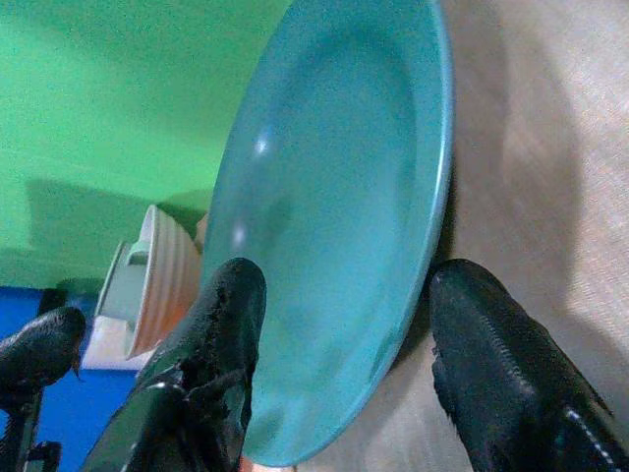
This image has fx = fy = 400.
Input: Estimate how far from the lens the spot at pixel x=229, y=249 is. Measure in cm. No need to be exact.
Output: 28
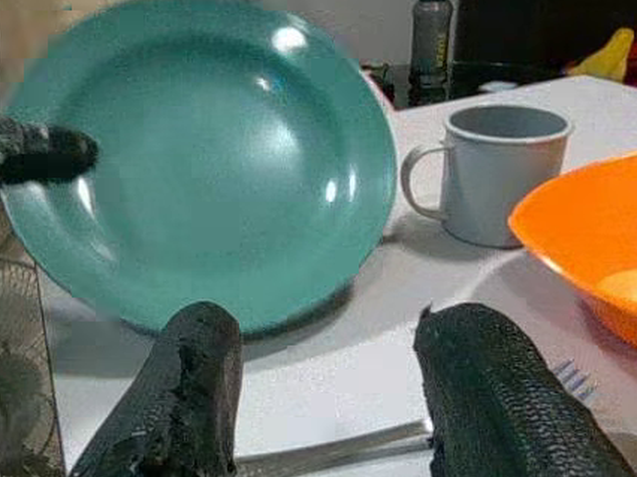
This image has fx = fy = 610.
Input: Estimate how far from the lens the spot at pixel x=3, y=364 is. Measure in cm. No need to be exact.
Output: 79
